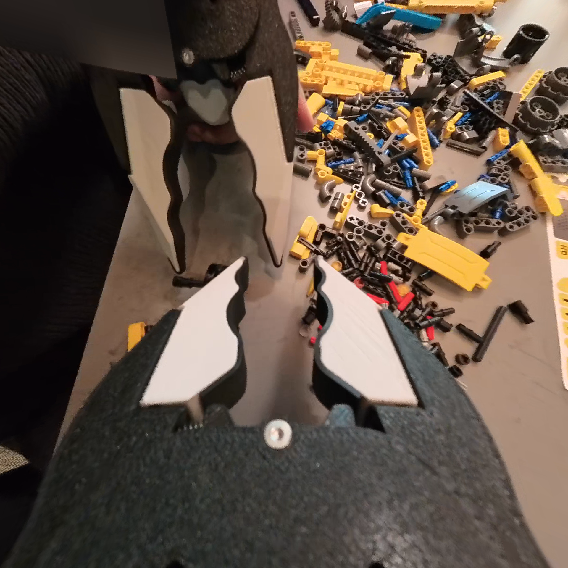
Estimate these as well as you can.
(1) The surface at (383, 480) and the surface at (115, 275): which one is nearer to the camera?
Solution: The surface at (383, 480).
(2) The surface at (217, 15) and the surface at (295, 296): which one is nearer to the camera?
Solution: The surface at (217, 15).
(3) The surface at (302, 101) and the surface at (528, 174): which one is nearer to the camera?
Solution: The surface at (302, 101).
